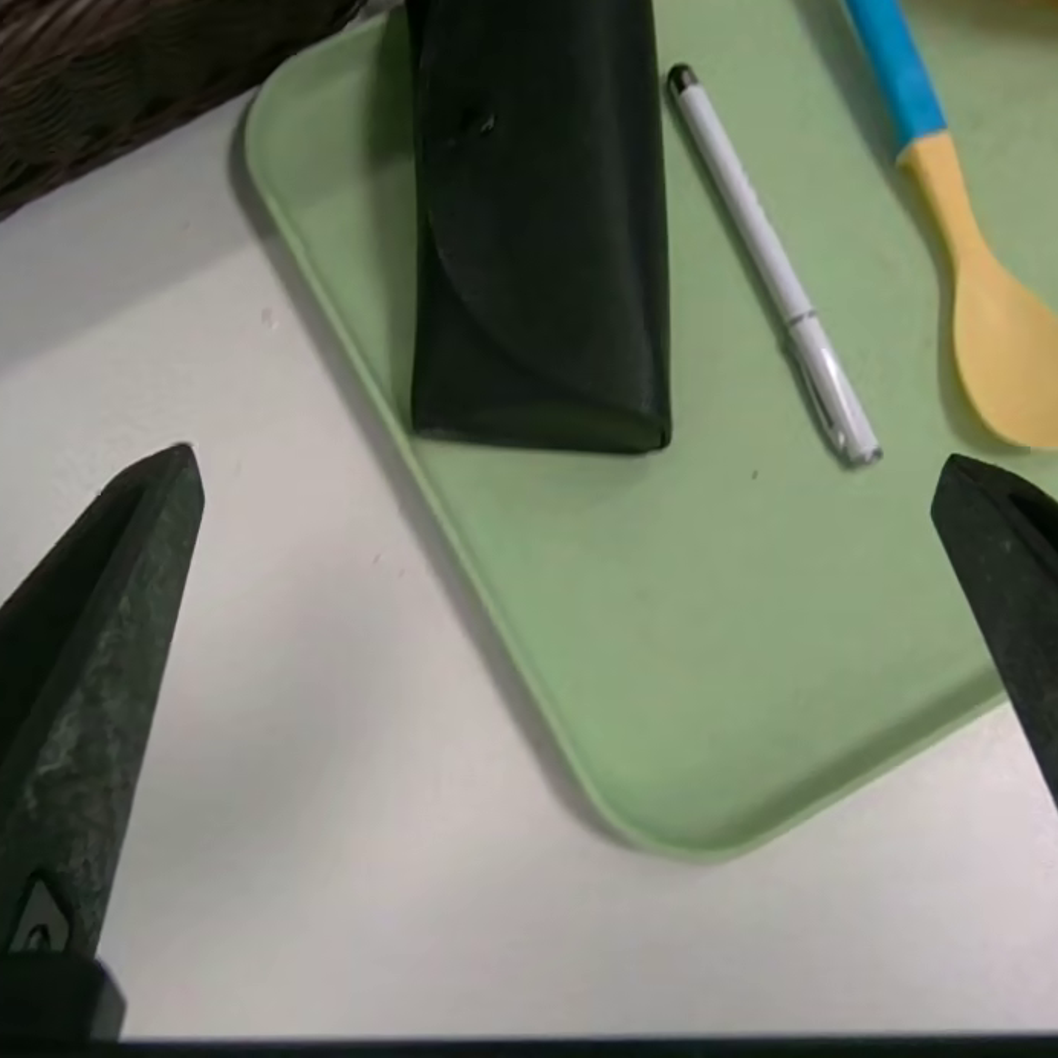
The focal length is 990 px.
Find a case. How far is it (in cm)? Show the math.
Pixel: (534, 201)
Endpoints: (417, 208), (665, 204)
Span in pixels = √((665 − 417)² + (208 − 204)²) = 248 px
Physical span ≈ 6.8 cm
Depth = focal length × physical span ÷ span in pixels = 990 × 6.8 ÷ 248 = 27.1 cm
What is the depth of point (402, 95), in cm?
31.7
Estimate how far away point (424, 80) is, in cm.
27.9
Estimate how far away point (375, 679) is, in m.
0.281
